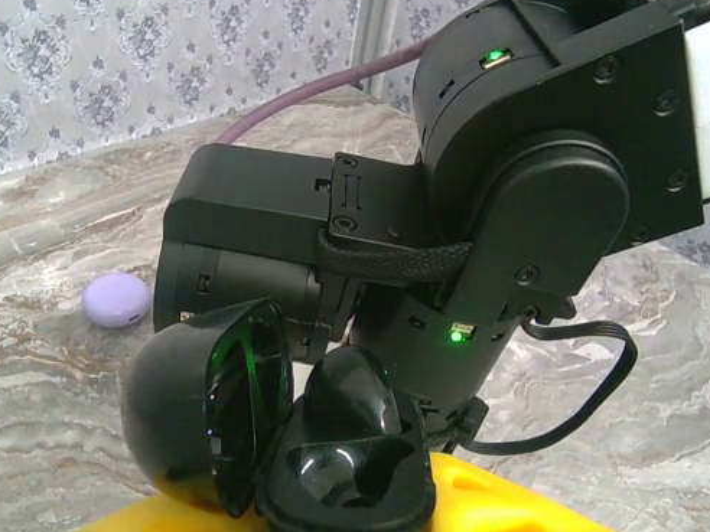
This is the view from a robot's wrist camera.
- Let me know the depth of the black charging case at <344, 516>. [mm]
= 58
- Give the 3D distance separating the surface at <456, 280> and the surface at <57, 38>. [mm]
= 553
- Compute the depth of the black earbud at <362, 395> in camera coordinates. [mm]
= 79
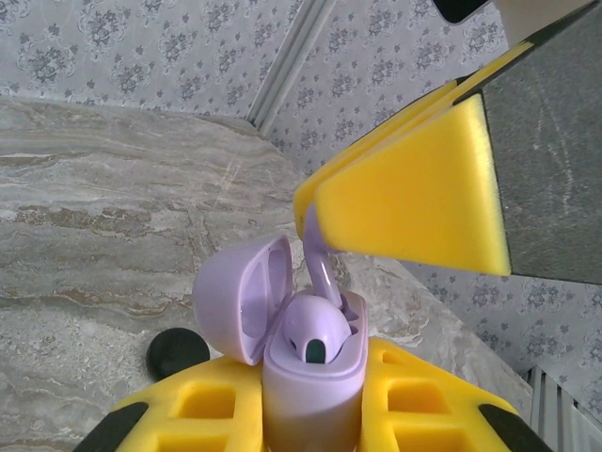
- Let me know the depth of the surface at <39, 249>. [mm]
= 313
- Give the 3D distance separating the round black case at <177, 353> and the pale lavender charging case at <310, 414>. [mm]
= 250
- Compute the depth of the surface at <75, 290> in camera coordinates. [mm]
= 301
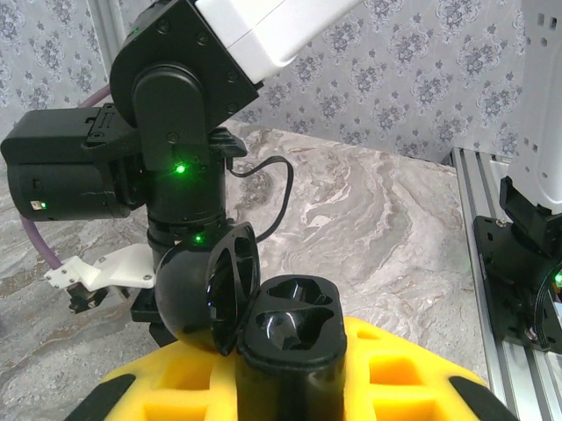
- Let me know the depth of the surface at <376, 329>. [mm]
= 81
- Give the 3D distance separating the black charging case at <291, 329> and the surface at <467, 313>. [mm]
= 382
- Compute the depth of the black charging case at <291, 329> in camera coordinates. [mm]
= 72
